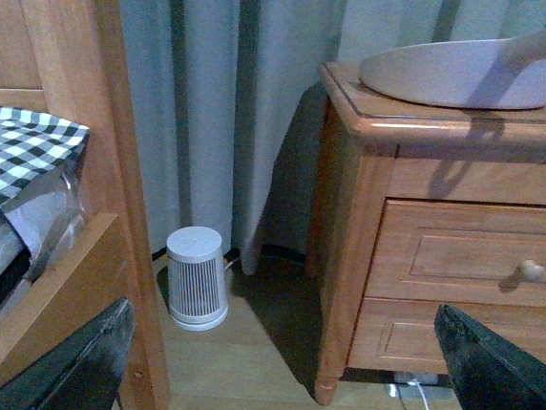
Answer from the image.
Prompt: Does the wooden nightstand at pixel (x=435, y=198) lie on the left-hand or right-hand side of the gripper?
Response: right

Prompt: I'm aiming for the pan at pixel (x=508, y=74): left or right from here?
Response: right

Prompt: Approach-axis distance from fingertips to the pan at pixel (x=508, y=74), please. Report lengths in m. Just the number.
Response: 0.325

Prompt: 0.1 m forward along the gripper axis — would that still leave it short of the wooden nightstand at pixel (x=435, y=198)?
Response: Yes

